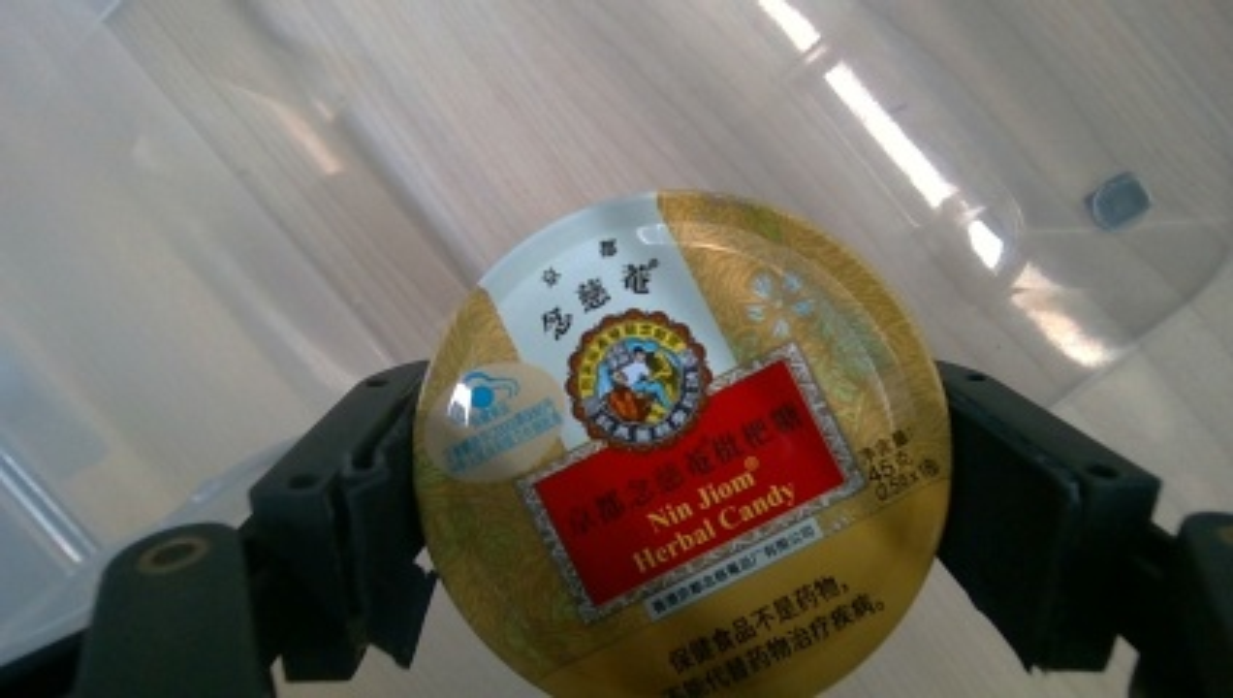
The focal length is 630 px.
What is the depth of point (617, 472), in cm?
7.6
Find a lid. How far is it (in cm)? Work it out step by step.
Pixel: (681, 428)
Edge pixels: (417, 443), (949, 443)
Size in the image = 949 − 417 = 532 px
Actual size ≈ 6.5 cm
Distance from the camera = focal length × actual size ÷ size in the image = 630 × 6.5 ÷ 532 = 7.7 cm
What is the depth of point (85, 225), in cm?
15.6
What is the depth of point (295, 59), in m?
0.15
